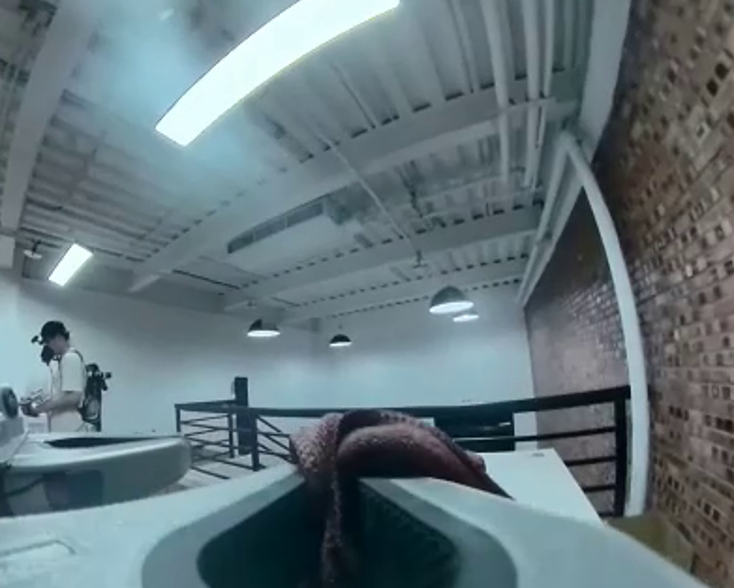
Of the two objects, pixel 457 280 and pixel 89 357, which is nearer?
pixel 89 357

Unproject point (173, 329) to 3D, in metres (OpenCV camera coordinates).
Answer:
(-3.314, 0.559, 4.205)

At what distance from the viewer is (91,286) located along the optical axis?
306.4cm

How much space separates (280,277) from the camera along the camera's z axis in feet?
15.43

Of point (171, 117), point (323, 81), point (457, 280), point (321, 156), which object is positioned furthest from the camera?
point (457, 280)

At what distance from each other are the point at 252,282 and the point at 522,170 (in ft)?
14.49

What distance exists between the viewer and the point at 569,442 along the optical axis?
297.0 centimetres

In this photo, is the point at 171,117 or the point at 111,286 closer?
the point at 171,117

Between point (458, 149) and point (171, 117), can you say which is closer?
point (171, 117)

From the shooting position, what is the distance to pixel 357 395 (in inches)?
255.38

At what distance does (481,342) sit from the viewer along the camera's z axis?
5978 mm

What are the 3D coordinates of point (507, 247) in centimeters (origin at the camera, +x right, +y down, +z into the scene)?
(233.5, -80.3, 454.1)

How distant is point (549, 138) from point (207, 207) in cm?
319.0

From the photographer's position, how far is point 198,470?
8.478ft

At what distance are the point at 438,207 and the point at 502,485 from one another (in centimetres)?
293.4

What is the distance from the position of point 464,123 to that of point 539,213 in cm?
208.1

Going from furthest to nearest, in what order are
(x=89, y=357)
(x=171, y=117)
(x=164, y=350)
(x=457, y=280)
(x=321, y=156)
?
(x=457, y=280) > (x=164, y=350) > (x=89, y=357) > (x=321, y=156) > (x=171, y=117)

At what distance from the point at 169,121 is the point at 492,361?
21.122 ft

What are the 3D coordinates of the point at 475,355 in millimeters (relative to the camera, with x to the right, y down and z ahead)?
(2389, 1311, 5953)

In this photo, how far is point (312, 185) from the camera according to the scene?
87.49 inches

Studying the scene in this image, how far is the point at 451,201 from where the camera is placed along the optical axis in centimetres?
317.6

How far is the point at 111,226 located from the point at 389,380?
5869 mm

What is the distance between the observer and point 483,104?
174.9 centimetres
